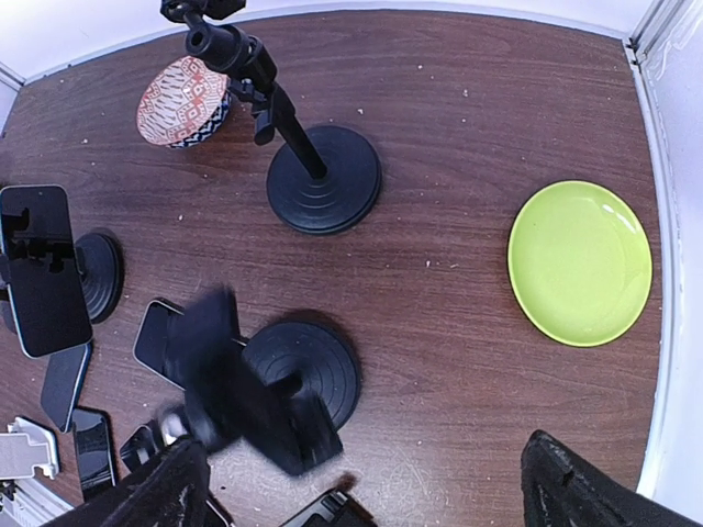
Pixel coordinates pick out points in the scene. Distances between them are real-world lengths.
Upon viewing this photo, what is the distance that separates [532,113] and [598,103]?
0.089m

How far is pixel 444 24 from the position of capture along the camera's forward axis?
376mm

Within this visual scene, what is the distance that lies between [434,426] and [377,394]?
0.059 metres

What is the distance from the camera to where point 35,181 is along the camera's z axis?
1.452 ft

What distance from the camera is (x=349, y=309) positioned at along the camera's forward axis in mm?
333

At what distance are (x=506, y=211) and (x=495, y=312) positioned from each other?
0.309 ft

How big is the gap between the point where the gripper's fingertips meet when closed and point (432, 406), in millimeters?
236

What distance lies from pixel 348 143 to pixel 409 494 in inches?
13.17

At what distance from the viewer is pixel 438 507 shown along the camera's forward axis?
11.27 inches

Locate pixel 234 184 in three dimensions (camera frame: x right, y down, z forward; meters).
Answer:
(-0.129, -0.080, 0.374)

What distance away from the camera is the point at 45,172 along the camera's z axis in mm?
441

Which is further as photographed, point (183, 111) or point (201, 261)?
point (183, 111)

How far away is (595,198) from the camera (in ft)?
0.986

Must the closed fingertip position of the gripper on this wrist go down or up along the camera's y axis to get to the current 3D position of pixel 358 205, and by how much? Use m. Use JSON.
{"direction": "up", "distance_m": 0.104}

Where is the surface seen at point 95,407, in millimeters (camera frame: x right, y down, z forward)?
(-322, 181, 356)

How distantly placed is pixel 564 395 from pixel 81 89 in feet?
2.593

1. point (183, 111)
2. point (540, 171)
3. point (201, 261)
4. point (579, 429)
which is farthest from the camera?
point (183, 111)

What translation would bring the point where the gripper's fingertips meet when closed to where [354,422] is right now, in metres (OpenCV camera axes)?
(-0.004, 0.090, 0.221)

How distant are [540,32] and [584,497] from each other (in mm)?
478

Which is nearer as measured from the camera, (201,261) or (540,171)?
(540,171)

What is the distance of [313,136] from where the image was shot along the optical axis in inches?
13.71

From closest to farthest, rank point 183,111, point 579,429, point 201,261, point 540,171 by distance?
point 579,429
point 540,171
point 201,261
point 183,111

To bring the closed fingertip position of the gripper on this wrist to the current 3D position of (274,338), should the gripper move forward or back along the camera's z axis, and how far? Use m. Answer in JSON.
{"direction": "forward", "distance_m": 0.225}

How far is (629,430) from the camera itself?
269 mm

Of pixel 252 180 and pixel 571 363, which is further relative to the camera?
pixel 252 180

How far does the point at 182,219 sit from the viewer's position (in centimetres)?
37.7

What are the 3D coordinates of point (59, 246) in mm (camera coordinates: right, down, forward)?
(-261, -12, 256)
